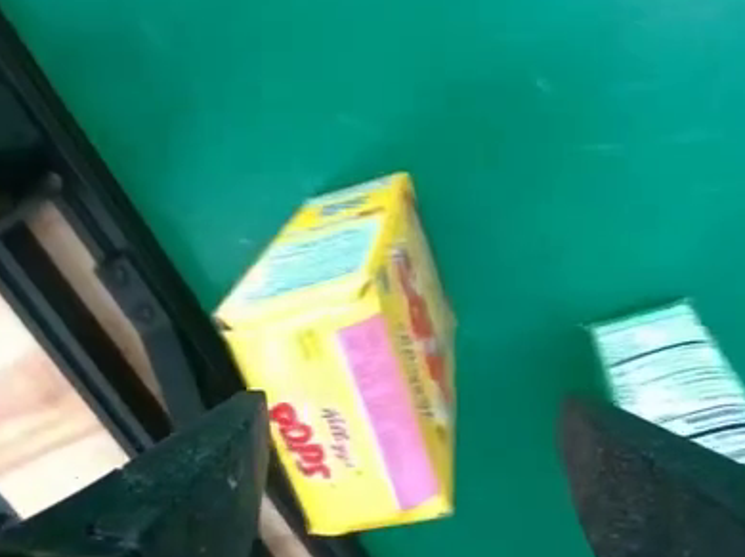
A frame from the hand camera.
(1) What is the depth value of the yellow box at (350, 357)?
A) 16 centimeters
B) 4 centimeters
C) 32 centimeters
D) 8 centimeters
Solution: A
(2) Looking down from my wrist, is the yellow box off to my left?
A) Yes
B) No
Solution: A
